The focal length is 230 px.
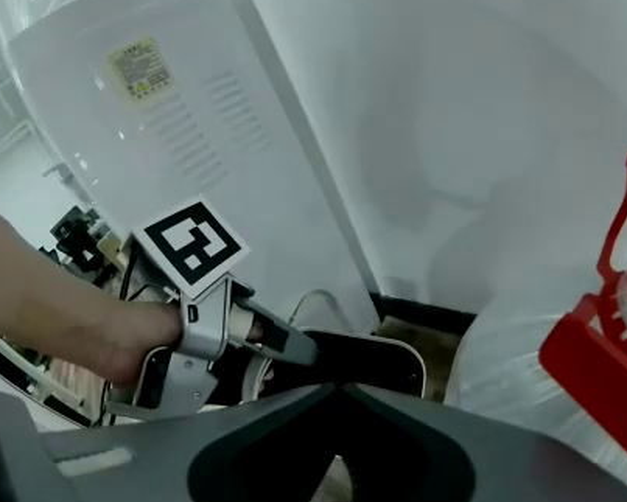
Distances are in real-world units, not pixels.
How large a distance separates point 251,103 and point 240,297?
255mm

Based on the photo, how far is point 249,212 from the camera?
1.037 feet

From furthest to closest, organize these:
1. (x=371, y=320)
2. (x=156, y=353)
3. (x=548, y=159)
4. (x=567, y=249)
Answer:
(x=371, y=320) → (x=567, y=249) → (x=548, y=159) → (x=156, y=353)

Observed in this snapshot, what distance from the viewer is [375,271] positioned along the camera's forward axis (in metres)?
0.517

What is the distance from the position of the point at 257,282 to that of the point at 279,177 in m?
0.154

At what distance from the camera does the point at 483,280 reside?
1.107 ft

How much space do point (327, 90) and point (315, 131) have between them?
7.0cm

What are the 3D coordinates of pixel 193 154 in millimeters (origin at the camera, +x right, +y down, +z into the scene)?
(-140, -112, 257)

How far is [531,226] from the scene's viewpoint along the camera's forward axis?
9.06 inches

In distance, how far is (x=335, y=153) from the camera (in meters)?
0.364

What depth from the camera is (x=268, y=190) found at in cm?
32.8

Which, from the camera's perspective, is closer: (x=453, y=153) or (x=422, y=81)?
(x=422, y=81)

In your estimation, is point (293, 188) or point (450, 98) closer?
point (450, 98)

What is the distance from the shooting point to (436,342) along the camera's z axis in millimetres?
485

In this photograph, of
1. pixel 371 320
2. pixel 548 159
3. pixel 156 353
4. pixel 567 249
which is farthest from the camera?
pixel 371 320

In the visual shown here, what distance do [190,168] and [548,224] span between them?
1.447ft

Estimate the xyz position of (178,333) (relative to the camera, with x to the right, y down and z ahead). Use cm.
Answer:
(-9.2, 5.3, 14.4)

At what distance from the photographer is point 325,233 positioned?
0.413 meters

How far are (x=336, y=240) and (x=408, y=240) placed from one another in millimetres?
130

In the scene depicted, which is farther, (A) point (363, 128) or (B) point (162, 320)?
(A) point (363, 128)

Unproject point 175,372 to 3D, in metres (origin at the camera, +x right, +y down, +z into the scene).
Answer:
(-0.094, 0.077, 0.135)

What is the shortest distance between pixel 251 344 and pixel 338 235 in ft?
0.950

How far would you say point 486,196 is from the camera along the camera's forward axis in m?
0.253
